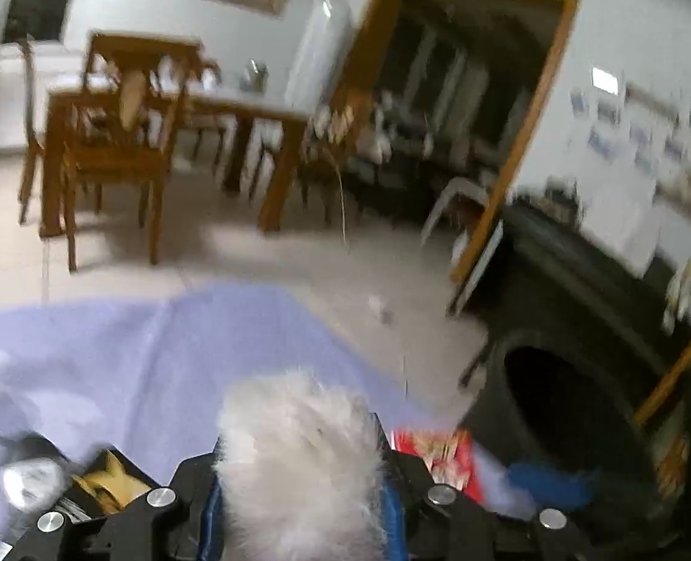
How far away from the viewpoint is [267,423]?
97 mm

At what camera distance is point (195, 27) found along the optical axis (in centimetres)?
262.9

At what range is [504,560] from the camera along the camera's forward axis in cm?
6.0

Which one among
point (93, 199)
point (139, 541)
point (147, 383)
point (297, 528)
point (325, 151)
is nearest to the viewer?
point (139, 541)

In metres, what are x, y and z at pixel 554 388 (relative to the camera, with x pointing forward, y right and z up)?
(0.451, 0.295, -0.137)

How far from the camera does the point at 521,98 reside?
4.463m

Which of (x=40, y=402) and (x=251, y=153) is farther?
(x=251, y=153)

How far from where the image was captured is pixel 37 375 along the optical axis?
0.535 ft

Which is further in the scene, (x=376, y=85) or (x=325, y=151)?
(x=376, y=85)

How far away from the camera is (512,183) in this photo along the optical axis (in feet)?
7.649

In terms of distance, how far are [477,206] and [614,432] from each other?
9.745ft

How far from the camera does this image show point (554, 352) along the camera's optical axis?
43.8 centimetres

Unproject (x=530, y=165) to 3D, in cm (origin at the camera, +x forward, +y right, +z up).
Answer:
(221.0, 122.7, 78.6)

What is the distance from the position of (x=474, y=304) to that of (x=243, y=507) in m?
2.404

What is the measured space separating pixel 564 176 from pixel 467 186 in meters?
1.029

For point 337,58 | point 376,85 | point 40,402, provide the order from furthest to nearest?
point 376,85 → point 337,58 → point 40,402

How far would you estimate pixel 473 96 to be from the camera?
481.1 centimetres

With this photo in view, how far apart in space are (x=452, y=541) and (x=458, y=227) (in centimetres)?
395.8

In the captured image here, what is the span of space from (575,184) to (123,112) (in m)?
2.300

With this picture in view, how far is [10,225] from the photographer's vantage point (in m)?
1.433

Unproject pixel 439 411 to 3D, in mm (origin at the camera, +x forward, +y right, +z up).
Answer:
(1446, 396, -522)

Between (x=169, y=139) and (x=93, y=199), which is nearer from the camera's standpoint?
(x=169, y=139)

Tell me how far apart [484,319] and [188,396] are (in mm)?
2314
